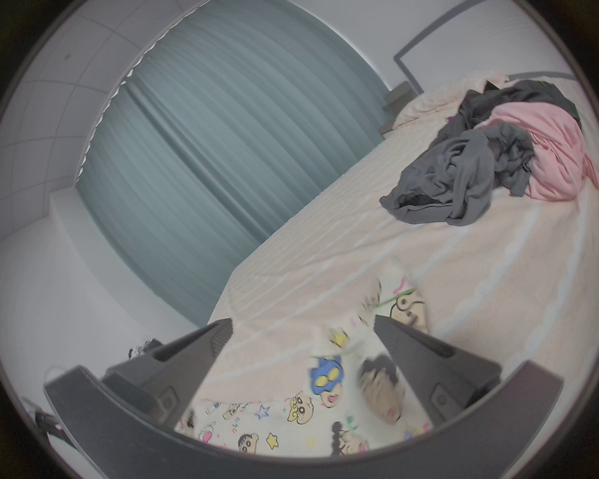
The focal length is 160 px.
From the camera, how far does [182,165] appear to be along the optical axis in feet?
3.71

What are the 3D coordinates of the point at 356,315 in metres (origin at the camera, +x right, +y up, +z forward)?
(0.078, -0.104, 0.203)

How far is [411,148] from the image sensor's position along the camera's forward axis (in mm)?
460

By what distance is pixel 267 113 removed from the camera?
1048mm

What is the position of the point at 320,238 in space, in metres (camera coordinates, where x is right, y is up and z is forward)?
(0.065, 0.004, 0.475)

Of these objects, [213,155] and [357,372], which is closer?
[357,372]

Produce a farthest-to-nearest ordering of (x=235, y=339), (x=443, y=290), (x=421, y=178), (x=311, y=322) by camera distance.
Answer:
(x=235, y=339) > (x=311, y=322) > (x=421, y=178) > (x=443, y=290)

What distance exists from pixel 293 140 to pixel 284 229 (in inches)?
29.08

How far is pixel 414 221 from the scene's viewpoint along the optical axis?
236 mm

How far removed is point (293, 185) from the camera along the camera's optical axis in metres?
1.27

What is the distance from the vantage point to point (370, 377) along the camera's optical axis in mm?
124

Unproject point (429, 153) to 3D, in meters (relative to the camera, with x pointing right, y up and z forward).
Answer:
(0.202, 0.133, 0.188)

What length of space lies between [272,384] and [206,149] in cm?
150.2

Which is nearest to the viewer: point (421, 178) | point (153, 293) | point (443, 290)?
point (443, 290)

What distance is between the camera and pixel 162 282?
1508mm

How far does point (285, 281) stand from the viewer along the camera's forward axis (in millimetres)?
425

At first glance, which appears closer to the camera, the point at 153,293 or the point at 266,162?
the point at 266,162

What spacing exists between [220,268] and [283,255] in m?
1.18

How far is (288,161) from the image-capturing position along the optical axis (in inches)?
47.08

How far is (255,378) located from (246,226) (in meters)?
1.26

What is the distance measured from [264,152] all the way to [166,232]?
4.002 ft

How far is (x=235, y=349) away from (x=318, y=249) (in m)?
0.34

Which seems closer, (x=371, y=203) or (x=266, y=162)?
(x=371, y=203)
